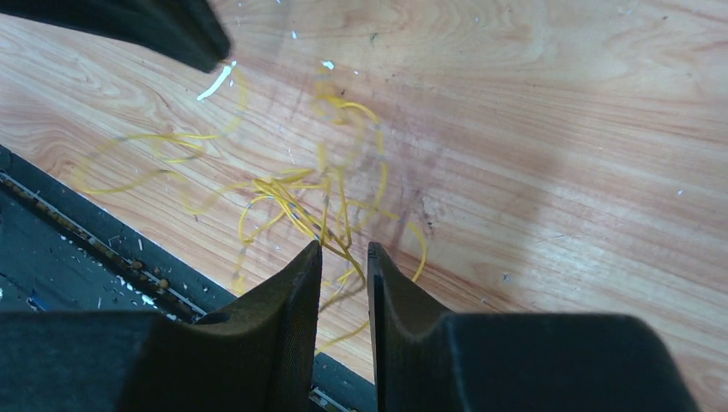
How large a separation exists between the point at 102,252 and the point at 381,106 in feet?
0.79

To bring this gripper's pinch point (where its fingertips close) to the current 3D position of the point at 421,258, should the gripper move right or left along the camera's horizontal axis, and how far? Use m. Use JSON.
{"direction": "right", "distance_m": 0.033}

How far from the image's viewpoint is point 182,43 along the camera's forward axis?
13.1 centimetres

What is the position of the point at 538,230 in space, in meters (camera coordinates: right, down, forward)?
(0.072, 0.011, 0.148)

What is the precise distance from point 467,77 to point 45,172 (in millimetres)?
316

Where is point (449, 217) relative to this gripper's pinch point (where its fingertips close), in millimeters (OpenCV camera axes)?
(45, -14, 13)

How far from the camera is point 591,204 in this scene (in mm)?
140

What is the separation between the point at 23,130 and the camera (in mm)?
289

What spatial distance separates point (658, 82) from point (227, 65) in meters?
0.20

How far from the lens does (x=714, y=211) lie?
12.6 cm

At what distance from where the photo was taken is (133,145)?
24.0 cm

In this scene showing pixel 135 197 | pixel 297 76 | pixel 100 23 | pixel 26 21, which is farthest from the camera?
pixel 26 21

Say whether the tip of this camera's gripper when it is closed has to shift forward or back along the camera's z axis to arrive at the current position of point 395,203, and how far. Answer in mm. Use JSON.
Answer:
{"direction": "forward", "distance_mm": 22}

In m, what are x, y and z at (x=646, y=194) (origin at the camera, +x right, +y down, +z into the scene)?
(0.105, -0.003, 0.133)

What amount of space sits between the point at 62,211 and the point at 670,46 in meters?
0.39

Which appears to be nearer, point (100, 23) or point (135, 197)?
point (100, 23)

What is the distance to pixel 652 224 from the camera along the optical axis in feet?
0.44

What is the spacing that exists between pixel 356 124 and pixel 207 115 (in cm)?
9.5

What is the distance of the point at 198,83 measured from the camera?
214mm

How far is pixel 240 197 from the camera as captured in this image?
0.21 m

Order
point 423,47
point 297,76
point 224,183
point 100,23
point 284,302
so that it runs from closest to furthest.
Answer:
point 284,302 → point 100,23 → point 423,47 → point 297,76 → point 224,183

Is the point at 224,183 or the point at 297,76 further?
the point at 224,183

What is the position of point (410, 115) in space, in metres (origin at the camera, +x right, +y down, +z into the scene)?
(0.023, -0.040, 0.166)

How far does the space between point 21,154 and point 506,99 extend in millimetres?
358

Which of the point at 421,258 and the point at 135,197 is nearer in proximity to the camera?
the point at 421,258

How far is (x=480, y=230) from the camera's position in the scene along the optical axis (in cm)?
15.7

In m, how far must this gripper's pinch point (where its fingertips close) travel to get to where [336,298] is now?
0.05
